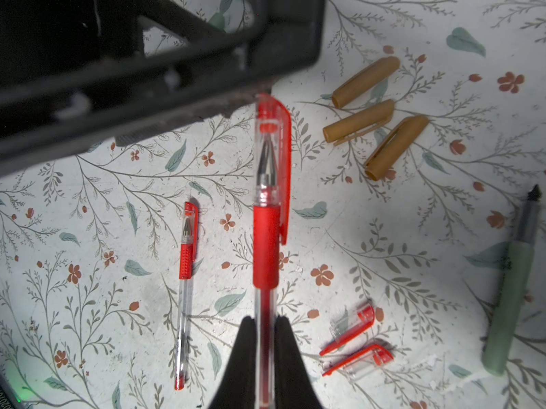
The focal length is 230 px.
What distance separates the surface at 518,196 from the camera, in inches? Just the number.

6.6

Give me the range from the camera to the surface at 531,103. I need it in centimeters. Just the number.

17.5

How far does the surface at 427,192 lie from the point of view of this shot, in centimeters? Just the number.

18.1

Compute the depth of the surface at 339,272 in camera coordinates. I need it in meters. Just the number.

0.186

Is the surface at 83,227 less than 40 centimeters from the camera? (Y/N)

Y

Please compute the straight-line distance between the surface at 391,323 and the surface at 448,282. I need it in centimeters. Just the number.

5.0

